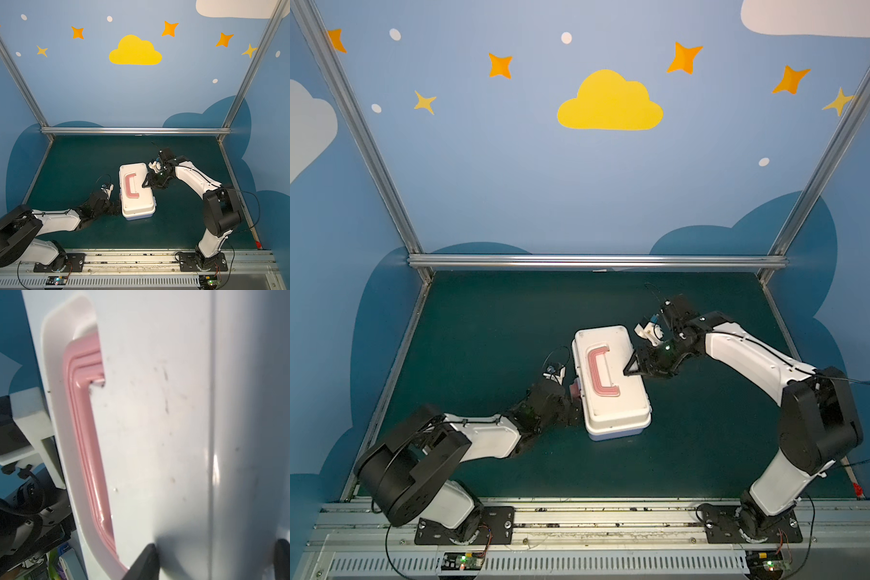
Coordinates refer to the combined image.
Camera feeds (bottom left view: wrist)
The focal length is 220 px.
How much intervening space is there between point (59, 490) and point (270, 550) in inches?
8.50

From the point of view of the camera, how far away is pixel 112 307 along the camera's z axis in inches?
2.81

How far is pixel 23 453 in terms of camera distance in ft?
0.699

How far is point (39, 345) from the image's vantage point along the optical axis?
13.0cm

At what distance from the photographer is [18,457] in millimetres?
216

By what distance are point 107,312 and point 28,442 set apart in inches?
6.14

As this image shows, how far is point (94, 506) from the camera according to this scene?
0.153 metres

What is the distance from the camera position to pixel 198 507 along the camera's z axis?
69 millimetres

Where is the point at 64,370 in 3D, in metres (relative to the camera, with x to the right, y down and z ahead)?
(-0.036, -0.029, 0.120)

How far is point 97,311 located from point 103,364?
16mm

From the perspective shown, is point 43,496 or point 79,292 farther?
point 43,496

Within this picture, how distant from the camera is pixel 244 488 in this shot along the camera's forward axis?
5.9 centimetres

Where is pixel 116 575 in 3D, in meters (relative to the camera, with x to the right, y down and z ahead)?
(-0.015, 0.079, 0.142)

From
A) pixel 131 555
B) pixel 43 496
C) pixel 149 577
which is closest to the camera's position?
pixel 149 577

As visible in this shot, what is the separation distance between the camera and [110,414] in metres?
0.093

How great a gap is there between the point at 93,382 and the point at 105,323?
1.05 inches

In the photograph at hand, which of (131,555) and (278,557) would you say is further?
(131,555)
